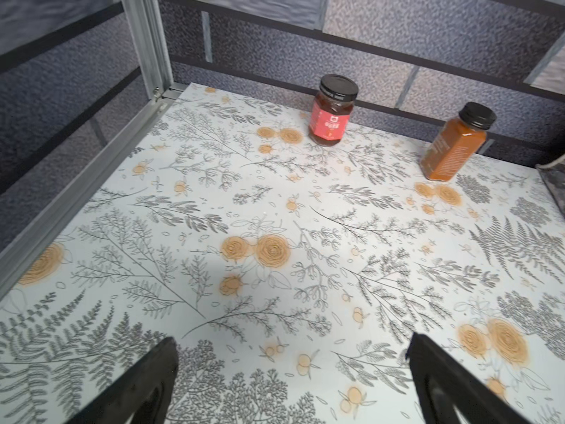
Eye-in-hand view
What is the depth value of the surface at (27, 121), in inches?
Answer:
10.4 in
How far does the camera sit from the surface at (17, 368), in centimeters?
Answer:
18.3 cm
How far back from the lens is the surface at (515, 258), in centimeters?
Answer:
30.7 cm
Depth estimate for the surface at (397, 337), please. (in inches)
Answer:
9.0 in
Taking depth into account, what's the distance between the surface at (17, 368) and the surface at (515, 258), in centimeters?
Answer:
52.5 cm
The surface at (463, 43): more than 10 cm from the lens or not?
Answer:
Yep
